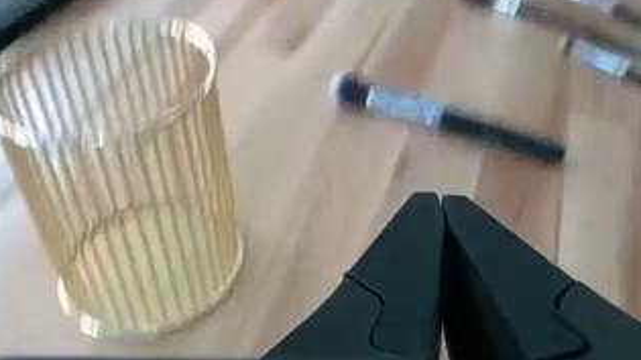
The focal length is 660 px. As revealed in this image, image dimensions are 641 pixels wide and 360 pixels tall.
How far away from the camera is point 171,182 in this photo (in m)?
0.239

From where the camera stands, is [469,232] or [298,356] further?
[469,232]

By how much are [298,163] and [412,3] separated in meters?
0.200

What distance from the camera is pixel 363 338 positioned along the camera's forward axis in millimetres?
63

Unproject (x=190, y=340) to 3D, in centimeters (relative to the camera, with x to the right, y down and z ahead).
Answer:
(-5.1, 6.4, 28.0)

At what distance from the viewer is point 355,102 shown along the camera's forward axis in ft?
1.283

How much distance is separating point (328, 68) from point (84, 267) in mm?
215

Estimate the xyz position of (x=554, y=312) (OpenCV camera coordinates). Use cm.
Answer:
(2.4, 1.4, 6.7)

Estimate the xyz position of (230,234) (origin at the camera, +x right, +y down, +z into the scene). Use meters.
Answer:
(-0.038, 0.023, 0.296)

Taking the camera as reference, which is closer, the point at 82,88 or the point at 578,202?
the point at 82,88

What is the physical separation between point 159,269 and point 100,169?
0.188 feet

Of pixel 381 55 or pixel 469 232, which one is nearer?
pixel 469 232

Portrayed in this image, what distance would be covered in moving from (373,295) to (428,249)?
0.050ft

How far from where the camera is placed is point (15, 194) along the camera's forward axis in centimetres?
35.0

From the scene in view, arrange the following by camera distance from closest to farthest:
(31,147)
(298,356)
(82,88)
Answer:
(298,356) → (31,147) → (82,88)

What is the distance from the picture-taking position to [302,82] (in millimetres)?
414

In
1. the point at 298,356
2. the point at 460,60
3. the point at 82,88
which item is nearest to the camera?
the point at 298,356

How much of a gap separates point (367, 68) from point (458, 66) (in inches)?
2.37

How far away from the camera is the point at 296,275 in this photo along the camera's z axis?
30.1 centimetres

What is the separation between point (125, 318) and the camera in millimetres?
278

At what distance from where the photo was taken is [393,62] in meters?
0.428

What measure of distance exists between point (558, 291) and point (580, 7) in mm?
462

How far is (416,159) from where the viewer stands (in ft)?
1.165
